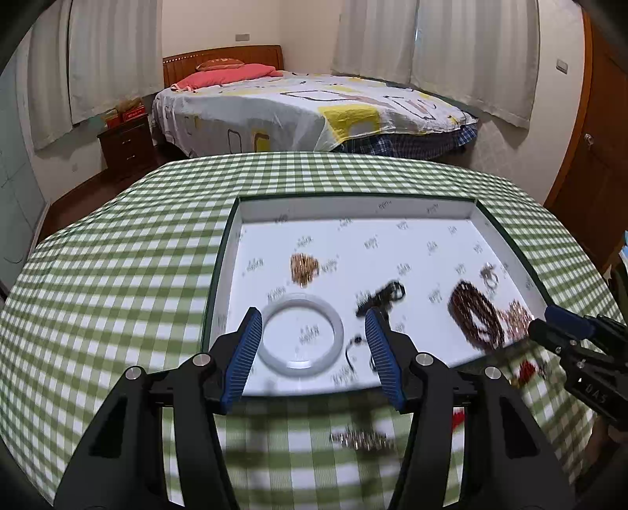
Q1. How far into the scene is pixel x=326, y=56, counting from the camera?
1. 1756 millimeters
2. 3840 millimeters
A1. 1

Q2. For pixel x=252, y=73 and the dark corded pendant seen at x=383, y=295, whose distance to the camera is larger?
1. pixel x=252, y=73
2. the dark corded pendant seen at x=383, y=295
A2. 1

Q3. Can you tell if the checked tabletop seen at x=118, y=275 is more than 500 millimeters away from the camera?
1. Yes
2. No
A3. 2

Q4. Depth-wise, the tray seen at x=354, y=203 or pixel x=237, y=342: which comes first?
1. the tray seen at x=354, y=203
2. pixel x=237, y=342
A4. 2

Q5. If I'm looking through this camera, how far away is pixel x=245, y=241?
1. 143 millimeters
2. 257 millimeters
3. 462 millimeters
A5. 2

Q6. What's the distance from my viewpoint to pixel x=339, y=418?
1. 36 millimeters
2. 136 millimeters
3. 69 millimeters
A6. 2

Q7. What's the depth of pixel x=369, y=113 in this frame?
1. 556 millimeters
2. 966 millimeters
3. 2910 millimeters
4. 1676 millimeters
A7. 1

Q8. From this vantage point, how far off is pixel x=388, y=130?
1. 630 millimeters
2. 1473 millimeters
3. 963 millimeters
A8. 1

